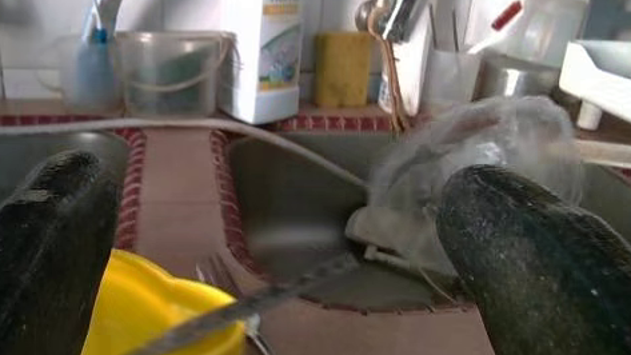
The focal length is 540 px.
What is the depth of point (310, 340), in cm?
28.5
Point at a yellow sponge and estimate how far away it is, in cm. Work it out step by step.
Location: (343, 52)
Edges: (342, 106), (344, 33)
Size in the image = √((344 - 342)² + (106 - 33)²) = 73 px
Real size ≈ 8.9 cm
Distance = focal length × real size / size in the image = 540 × 8.9 / 73 = 65.8 cm
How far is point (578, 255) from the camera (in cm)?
6.9
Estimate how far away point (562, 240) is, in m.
0.073
